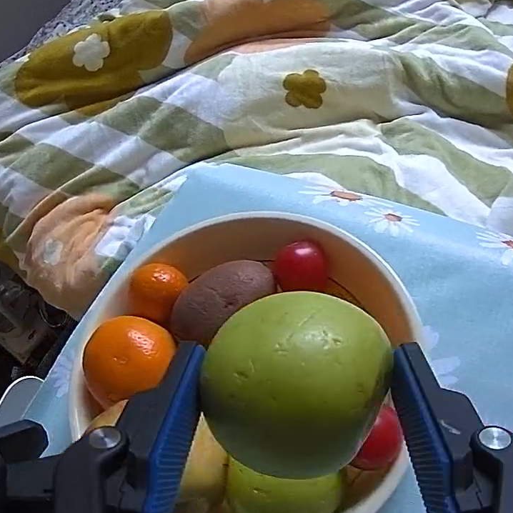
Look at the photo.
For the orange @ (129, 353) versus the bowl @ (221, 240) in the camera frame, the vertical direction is down.
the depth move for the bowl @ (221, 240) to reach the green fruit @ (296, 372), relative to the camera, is closer
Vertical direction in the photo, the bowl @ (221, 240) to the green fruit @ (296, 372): down.
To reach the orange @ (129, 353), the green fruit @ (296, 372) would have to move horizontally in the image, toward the left.
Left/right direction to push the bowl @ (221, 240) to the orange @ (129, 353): left.
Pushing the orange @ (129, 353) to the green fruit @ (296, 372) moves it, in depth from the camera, closer
